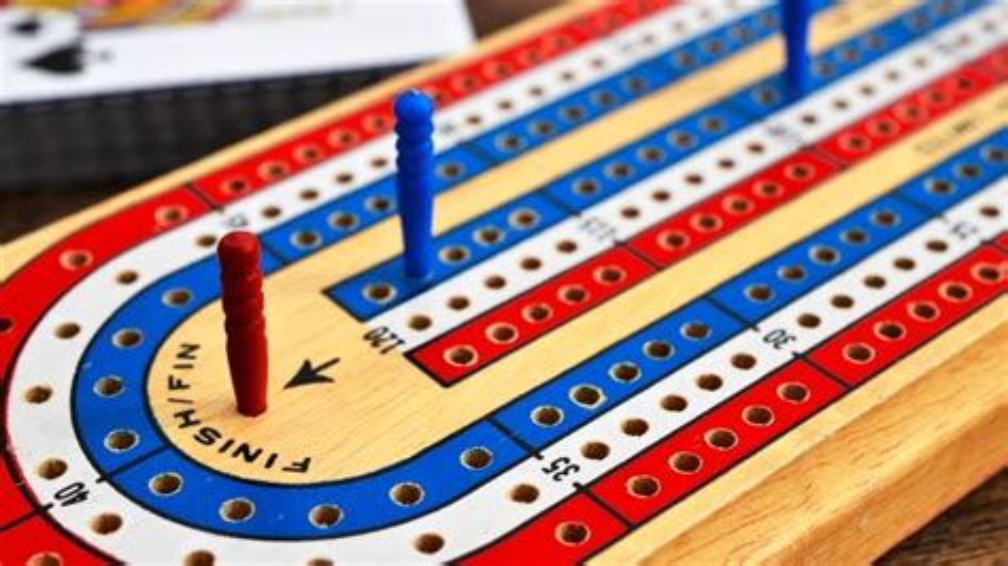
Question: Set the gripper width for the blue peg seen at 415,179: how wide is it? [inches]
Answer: 0.2 in.

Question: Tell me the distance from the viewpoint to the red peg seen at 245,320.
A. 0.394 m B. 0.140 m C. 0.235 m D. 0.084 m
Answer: A

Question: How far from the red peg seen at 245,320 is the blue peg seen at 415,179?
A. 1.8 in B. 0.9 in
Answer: A

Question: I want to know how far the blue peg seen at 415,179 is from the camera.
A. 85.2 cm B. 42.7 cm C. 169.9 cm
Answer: B

